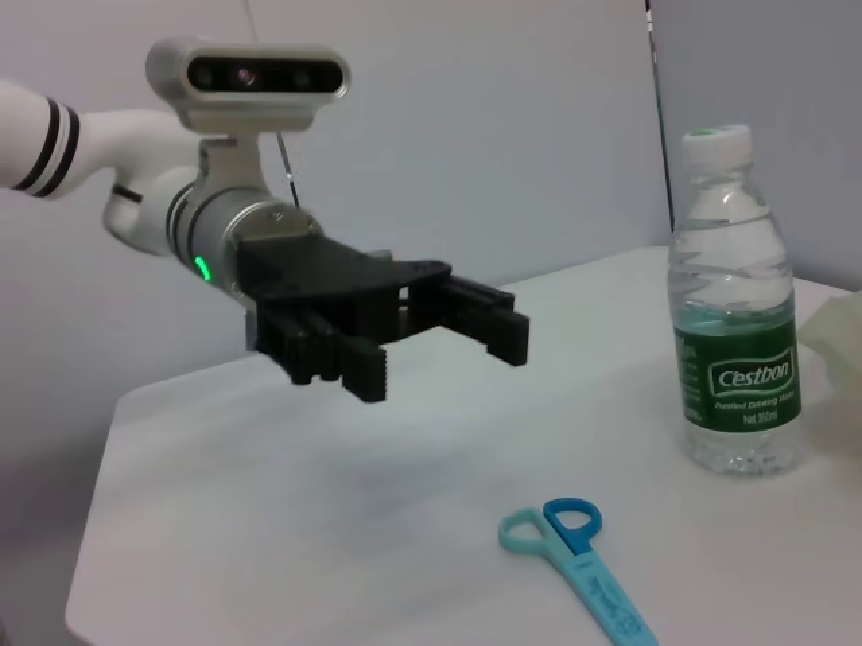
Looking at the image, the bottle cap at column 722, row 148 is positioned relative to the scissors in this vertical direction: up.
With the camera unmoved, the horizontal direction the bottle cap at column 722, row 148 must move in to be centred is left.
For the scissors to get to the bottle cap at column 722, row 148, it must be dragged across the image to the right.
